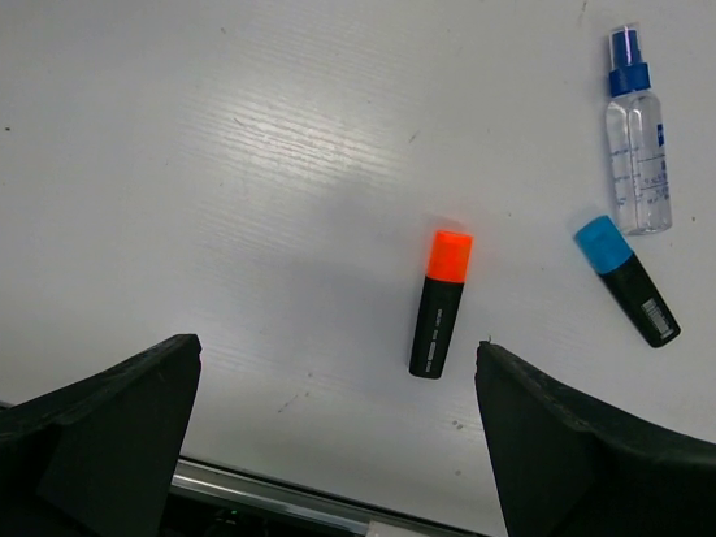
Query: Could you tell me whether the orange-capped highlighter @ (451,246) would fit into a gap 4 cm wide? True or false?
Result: true
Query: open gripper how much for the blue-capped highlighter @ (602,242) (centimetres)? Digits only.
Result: 3
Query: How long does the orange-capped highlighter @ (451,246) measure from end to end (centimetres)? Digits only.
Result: 10
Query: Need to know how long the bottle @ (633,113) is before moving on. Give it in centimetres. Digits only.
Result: 13
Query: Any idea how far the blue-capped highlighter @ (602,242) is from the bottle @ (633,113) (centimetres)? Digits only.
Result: 8
